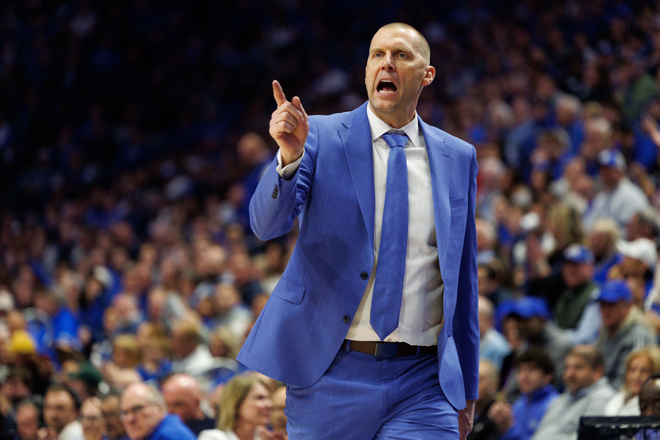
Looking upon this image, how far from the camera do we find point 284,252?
15.8 metres

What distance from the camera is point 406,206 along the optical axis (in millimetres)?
4543

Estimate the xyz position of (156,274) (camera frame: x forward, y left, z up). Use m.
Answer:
(18.62, 2.02, -0.63)

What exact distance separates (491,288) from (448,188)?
25.8ft

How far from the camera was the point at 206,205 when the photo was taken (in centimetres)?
2123

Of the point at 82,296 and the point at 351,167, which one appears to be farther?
the point at 82,296

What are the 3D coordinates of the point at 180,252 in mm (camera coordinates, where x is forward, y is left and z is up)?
(18078, 1684, -372)

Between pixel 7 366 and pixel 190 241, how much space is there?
7315mm

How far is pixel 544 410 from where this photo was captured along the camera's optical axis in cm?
934

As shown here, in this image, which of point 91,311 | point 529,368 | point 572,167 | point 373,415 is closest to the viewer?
point 373,415

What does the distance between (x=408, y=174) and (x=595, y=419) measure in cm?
146

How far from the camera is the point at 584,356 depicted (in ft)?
29.5

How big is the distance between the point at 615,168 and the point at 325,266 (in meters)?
9.40

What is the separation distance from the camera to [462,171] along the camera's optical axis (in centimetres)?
492

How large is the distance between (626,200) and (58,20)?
13414mm

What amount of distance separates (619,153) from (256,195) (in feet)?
35.4

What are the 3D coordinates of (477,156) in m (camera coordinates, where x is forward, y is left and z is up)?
(18.05, -1.67, 0.71)

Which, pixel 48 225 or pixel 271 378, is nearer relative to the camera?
pixel 271 378

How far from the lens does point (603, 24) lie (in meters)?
19.3

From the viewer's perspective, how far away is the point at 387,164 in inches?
183

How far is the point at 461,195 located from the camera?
4859 millimetres

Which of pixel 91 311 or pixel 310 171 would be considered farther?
pixel 91 311

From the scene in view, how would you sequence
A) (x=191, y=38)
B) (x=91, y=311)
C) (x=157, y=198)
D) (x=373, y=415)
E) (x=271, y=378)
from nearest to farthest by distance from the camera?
(x=373, y=415), (x=271, y=378), (x=91, y=311), (x=157, y=198), (x=191, y=38)
